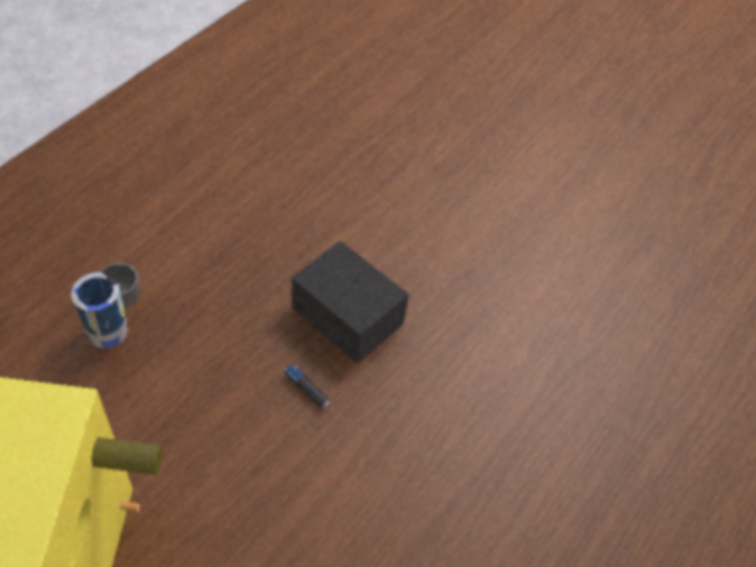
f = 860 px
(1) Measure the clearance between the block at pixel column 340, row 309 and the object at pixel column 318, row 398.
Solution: 0.041 metres
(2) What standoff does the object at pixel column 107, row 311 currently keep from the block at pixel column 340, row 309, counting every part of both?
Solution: 0.139 metres
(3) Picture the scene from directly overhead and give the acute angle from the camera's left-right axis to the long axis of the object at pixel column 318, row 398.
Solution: 45°
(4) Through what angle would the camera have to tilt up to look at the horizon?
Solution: 53°
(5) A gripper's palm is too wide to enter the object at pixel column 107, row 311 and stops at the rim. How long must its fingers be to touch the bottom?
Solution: 0.052 metres
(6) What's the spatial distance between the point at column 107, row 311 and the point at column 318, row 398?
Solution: 0.179 metres
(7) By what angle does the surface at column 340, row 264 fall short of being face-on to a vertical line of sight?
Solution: 0°
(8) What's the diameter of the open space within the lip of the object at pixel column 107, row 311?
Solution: 0.029 metres
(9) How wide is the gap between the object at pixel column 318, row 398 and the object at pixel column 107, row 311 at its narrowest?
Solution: 0.138 metres
